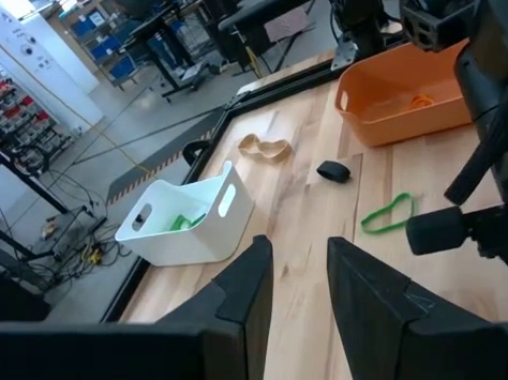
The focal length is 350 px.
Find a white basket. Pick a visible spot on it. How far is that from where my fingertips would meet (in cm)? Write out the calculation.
Where the fingertips would meet: at (301, 251), depth ≈ 11.0 cm
White basket: at (203, 241), depth ≈ 46.9 cm
Ahead = object depth - fingertip depth = 46.9 - 11.0 = 35.9 cm
Right of the fingertips ≈ -9.9 cm
Down from the fingertips ≈ 4.9 cm
Total distance = √(ahead² + right² + down²) = √(35.9² + (-9.9)² + 4.9²) = 37.6 cm
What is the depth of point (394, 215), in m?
0.402
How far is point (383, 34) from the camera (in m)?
0.692
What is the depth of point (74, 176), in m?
4.461
